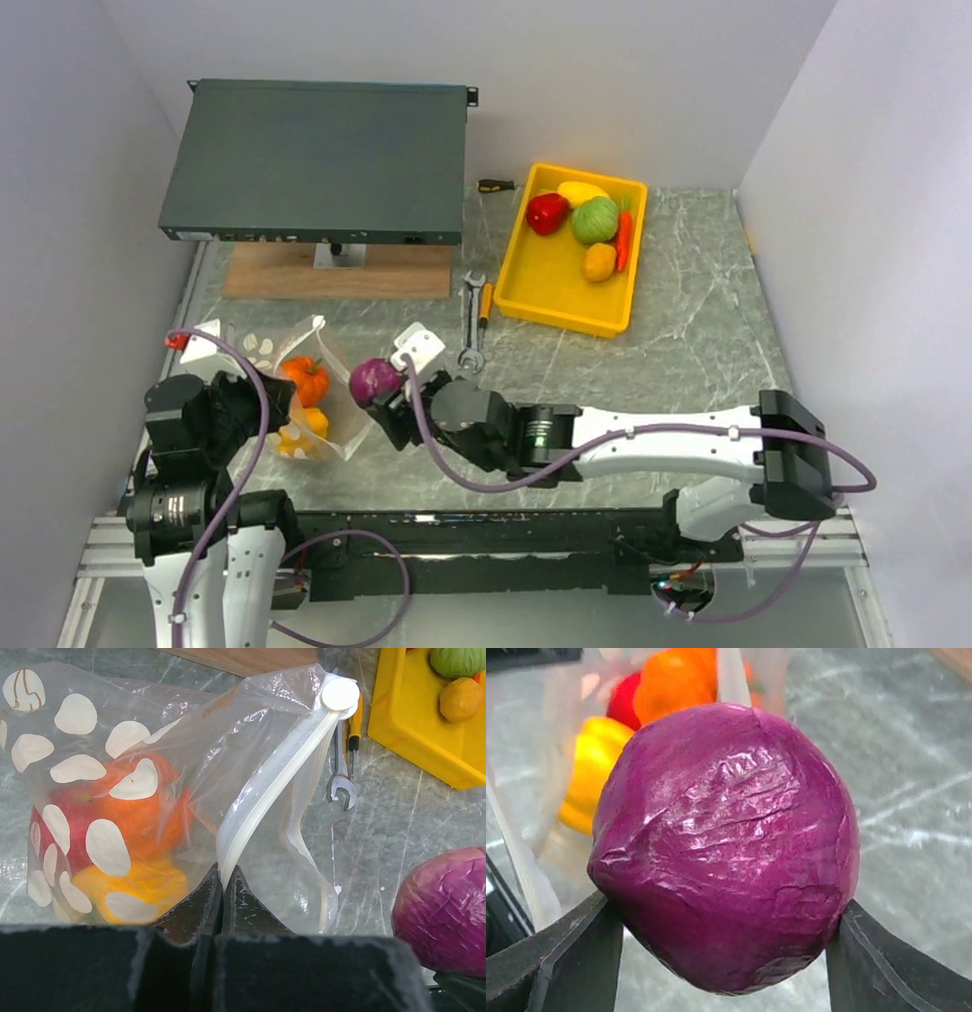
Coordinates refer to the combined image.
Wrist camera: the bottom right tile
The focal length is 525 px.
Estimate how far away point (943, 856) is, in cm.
38.4
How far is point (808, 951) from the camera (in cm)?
12.0
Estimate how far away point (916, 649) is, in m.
0.464
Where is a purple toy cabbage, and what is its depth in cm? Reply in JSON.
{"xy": [726, 842], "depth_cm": 11.2}
